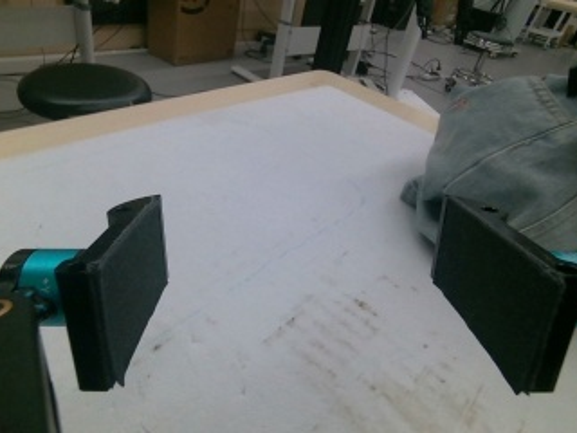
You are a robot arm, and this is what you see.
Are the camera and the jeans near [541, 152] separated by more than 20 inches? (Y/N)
N.
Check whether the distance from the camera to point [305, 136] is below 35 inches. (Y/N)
Y.
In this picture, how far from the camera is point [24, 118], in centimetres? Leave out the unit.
156.6
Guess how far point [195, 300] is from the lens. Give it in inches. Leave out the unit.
8.8
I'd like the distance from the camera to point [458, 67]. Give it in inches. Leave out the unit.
126.7
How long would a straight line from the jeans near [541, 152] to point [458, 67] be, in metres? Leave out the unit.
3.386
